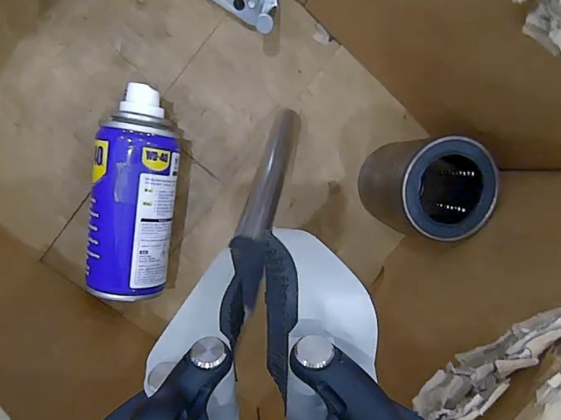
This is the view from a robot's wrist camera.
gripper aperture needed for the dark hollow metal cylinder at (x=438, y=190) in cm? approx. 4.7 cm
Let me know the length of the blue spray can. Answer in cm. approx. 11.6 cm
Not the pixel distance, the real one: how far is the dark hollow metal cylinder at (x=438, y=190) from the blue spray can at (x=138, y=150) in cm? approx. 16.8 cm
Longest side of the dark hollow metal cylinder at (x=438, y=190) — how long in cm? approx. 8.1 cm
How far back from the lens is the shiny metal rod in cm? approx. 24.0 cm
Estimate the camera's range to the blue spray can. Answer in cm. approx. 20.6 cm
